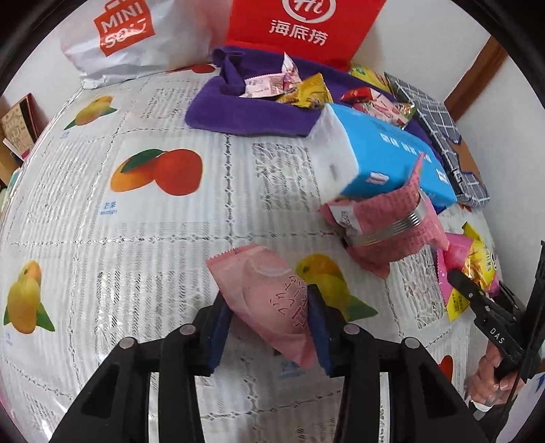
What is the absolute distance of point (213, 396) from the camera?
0.307ft

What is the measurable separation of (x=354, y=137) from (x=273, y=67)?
0.252 m

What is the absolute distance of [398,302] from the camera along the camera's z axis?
150 mm

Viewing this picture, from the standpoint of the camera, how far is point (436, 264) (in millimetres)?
182

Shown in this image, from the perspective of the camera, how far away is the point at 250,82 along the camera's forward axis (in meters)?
0.201

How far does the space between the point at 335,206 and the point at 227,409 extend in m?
0.156

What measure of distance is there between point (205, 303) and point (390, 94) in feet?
1.583

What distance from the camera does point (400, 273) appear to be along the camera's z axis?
0.163m

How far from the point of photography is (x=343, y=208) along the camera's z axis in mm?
141

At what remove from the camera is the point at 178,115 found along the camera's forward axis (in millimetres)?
183

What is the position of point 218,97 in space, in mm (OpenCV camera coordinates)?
(-45, -124, 153)

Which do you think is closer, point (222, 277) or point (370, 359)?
point (370, 359)

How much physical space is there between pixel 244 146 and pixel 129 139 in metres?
0.118

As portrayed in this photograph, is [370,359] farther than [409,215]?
No

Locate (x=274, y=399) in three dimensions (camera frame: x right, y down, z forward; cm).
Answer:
(0.3, 10.0, 10.0)

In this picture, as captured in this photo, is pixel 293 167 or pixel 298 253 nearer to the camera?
pixel 298 253

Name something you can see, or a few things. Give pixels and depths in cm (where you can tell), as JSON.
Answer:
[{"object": "pale pink snack packet", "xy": [269, 303], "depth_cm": 9.8}, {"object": "clear-covered lace tablecloth", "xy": [164, 239]}]

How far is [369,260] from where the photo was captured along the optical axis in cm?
14.0
